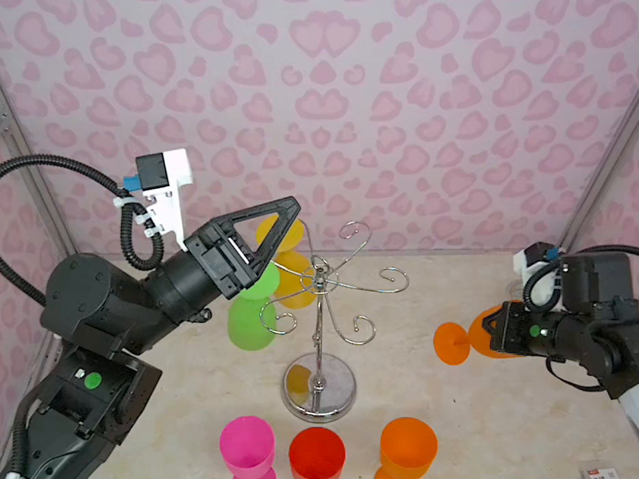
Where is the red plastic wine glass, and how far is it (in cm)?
(317, 455), 75.2 cm
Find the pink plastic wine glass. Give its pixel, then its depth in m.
(248, 445), 0.793 m
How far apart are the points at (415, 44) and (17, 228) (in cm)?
84.7
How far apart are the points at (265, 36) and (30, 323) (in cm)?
75.1
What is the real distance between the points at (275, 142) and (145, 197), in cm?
63.0
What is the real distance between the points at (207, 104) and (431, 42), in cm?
42.2
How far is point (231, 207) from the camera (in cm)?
116.3
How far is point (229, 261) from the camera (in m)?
0.438
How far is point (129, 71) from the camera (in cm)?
92.8
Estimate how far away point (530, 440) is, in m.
0.941
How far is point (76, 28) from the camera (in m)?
0.867
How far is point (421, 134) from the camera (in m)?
1.035
